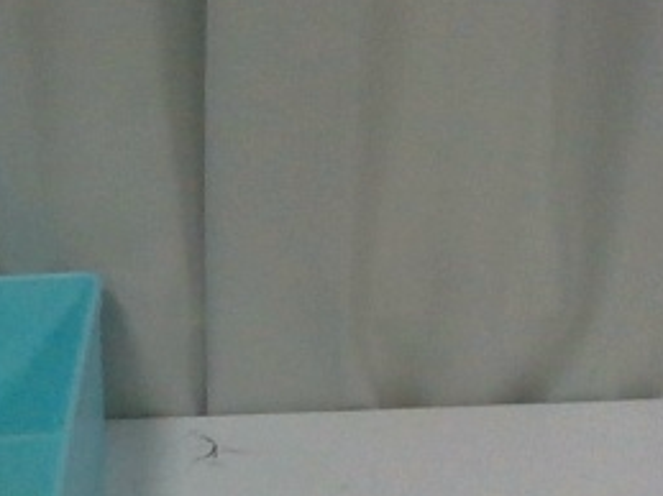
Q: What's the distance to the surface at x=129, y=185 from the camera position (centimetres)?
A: 53.8 centimetres or so.
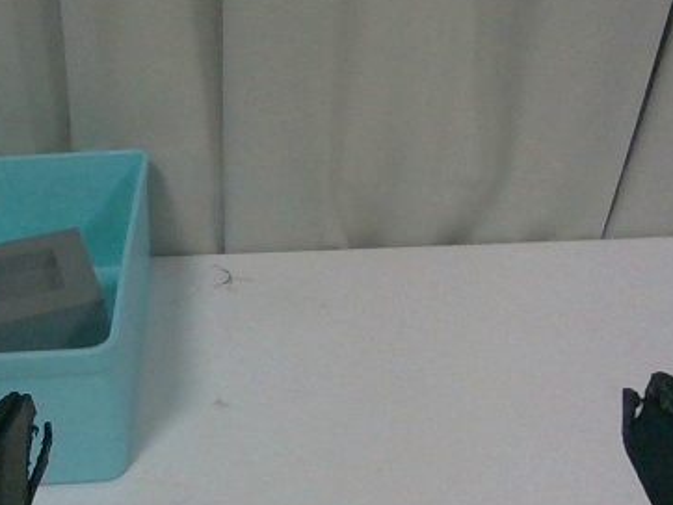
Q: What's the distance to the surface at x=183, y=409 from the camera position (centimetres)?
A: 46.0 centimetres or so.
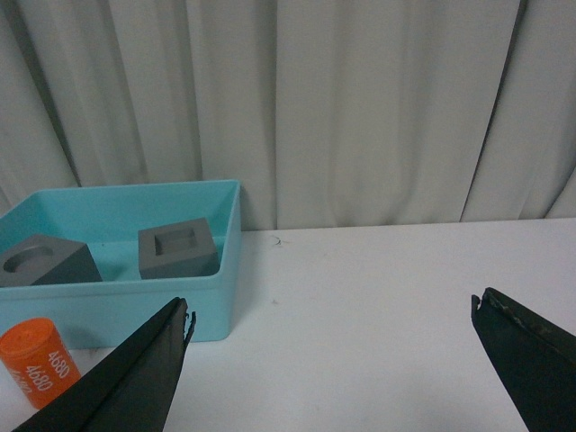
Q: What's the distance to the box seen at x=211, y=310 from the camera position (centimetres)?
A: 38.7 centimetres or so.
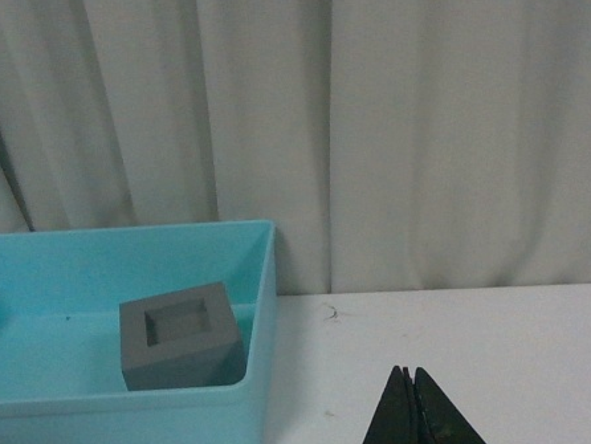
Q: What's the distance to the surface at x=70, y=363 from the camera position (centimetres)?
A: 52.3 centimetres or so.
